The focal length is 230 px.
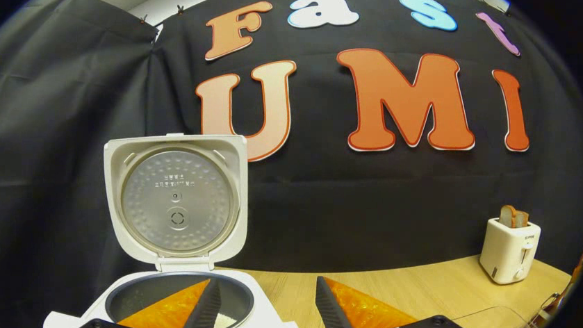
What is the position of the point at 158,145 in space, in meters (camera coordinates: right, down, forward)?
(-0.216, -0.039, 0.316)

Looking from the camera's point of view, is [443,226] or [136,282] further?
[443,226]

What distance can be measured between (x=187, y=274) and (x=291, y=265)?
381 millimetres

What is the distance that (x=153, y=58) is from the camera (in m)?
0.84

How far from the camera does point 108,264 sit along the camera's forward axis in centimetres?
48.5

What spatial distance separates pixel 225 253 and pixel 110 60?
100.4 centimetres

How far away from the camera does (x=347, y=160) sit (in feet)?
1.81

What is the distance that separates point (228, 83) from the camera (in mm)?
671

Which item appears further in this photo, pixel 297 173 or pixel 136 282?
pixel 297 173

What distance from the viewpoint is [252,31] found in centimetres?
67.5

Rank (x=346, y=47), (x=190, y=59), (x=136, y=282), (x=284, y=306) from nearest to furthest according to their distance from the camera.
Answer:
(x=136, y=282)
(x=284, y=306)
(x=346, y=47)
(x=190, y=59)

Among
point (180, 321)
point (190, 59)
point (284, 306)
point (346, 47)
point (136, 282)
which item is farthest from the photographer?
point (190, 59)

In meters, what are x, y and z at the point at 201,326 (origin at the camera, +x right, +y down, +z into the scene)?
(-0.044, 0.095, 0.078)

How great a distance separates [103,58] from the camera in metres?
0.58

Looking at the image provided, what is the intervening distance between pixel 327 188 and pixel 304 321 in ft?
1.25

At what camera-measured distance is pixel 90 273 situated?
1.343ft

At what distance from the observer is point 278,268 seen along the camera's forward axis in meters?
0.62

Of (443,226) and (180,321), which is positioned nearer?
(180,321)

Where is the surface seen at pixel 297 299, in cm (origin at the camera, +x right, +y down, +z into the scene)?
(2.7, 39.8, 48.2)

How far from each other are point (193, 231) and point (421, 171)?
0.53 meters

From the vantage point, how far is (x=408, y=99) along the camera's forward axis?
0.49 m

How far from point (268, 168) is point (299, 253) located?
0.977 feet

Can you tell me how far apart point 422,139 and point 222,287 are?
0.56m
